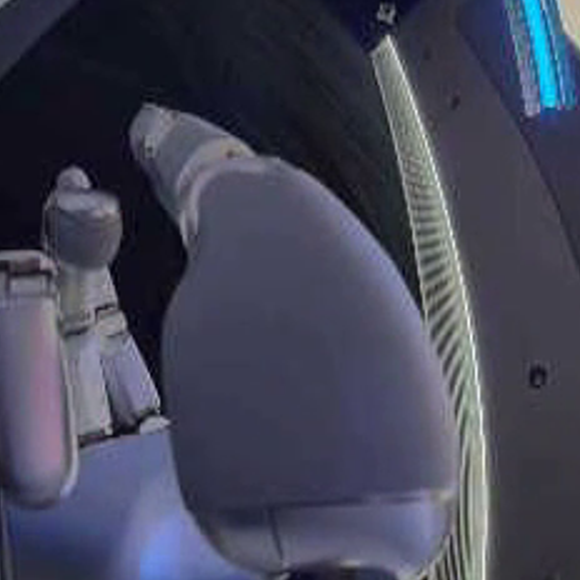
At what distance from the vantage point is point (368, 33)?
266.3 cm

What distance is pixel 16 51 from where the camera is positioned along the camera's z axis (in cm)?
21.8

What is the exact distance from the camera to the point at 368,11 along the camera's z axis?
8.359ft

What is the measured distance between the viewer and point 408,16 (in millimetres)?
2578
